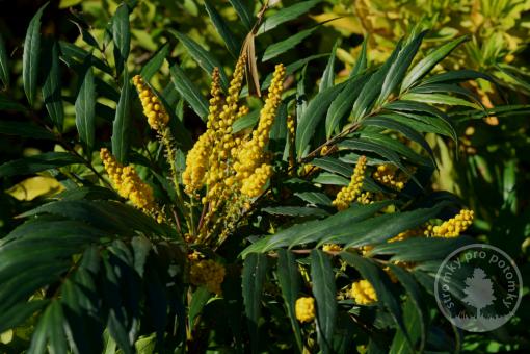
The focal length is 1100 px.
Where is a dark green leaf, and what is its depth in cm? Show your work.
Location: (316, 228)
Edges: (242, 253), (390, 202)
Size in pixels = √((390 − 242)² + (253 − 202)²) = 157 px
Real size ≈ 13.1 cm
Distance = focal length × real size / size in pixels = 1100 × 13.1 / 157 = 91.8 cm
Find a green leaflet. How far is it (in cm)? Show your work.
Location: (123, 122)
Edges: (120, 161), (126, 70)
Size in pixels = √((126 − 120)² + (161 − 70)²) = 91 px
Real size ≈ 8.7 cm
Distance = focal length × real size / size in pixels = 1100 × 8.7 / 91 = 105.2 cm
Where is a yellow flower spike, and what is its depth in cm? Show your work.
Location: (260, 137)
Edges: (245, 194), (281, 65)
Size in pixels = √((281 − 245)² + (194 − 65)²) = 134 px
Real size ≈ 11.7 cm
Distance = focal length × real size / size in pixels = 1100 × 11.7 / 134 = 96.0 cm
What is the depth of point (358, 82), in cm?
105.0
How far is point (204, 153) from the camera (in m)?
0.96
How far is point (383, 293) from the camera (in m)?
0.84
